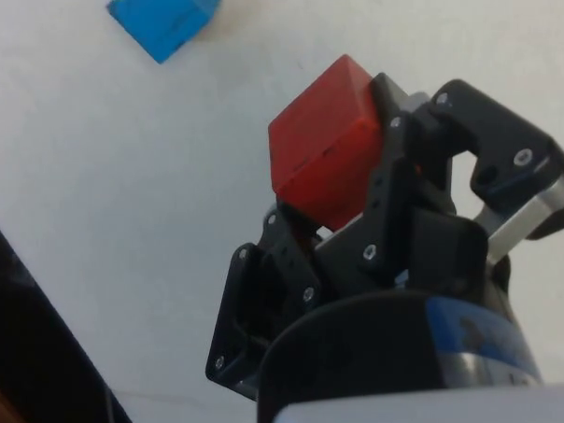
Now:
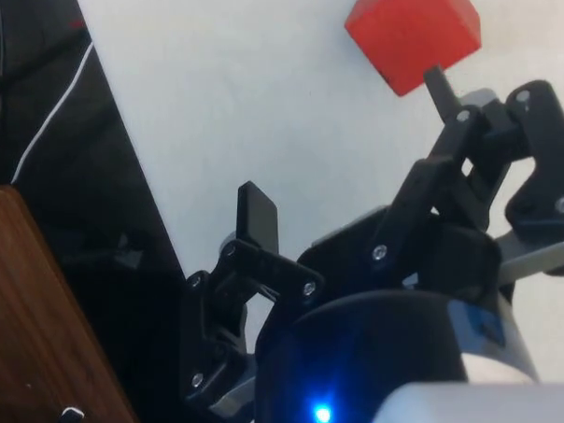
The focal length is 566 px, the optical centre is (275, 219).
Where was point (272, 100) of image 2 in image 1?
[67, 93]
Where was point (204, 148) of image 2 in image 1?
[16, 147]
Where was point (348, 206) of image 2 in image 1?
[165, 185]
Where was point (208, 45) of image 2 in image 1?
out of view
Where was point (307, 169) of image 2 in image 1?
[118, 154]
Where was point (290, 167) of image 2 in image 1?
[102, 155]
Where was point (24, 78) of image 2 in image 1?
out of view
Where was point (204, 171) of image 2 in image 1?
[22, 169]
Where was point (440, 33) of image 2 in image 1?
[178, 15]
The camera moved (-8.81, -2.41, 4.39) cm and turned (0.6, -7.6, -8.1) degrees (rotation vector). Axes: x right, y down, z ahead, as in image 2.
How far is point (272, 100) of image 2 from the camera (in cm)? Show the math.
Match in image 1: (67, 93)
Lens distortion: small
Without the rotation = (67, 93) rotated by (-0.6, 7.6, 8.1) degrees = (167, 82)
Parallax in x = 167 - 272 = -105 px
Pixels from centre = 167 - 275 = -108 px
Depth = (focal length * move right - pixels from centre * move ahead) / parallax = (566 * (-8.81) - (-108) * 4.39) / (-105) = (-4986.46 - (-474.12)) / (-105) = -4512.34 / (-105) = 43.0 cm
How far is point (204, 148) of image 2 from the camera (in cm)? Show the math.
Match in image 1: (16, 147)
Lens distortion: small
Without the rotation = (16, 147) rotated by (-0.6, 7.6, 8.1) degrees = (114, 127)
Parallax in x = 114 - 204 = -90 px
Pixels from centre = 114 - 275 = -161 px
Depth = (focal length * move right - pixels from centre * move ahead) / parallax = (566 * (-8.81) - (-161) * 4.39) / (-90) = (-4986.46 - (-706.79)) / (-90) = -4279.67 / (-90) = 47.6 cm
